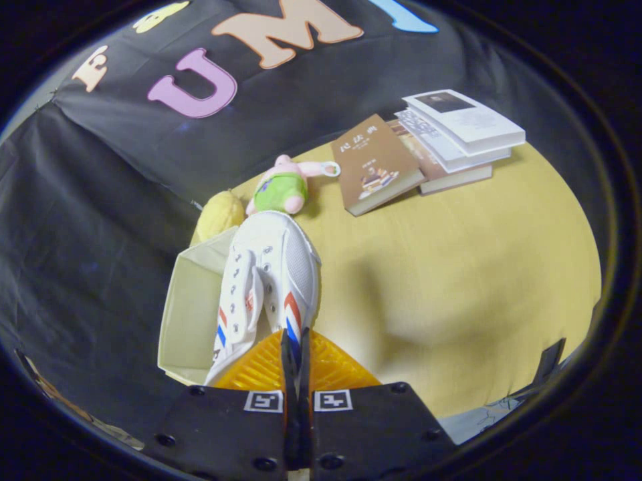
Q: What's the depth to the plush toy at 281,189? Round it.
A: 45 cm.
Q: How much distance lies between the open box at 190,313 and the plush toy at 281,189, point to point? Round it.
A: 36 cm.
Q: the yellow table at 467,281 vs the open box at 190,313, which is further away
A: The open box.
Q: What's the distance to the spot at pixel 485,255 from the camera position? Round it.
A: 28 cm.
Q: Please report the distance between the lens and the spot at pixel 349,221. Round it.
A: 45 cm.
